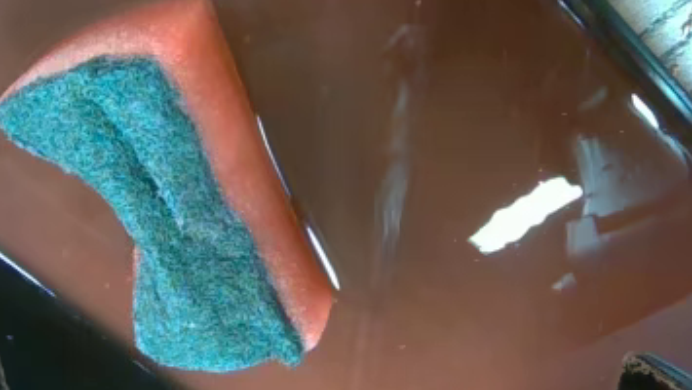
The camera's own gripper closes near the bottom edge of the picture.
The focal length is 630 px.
you need to point at the sponge - up or down in your camera picture?
Up.

What forward advance puts the fingertips level with the sponge? A rough figure will do. Don't use digits.
Two inches.

quick check: the sponge left or right of the tool tip
Left.

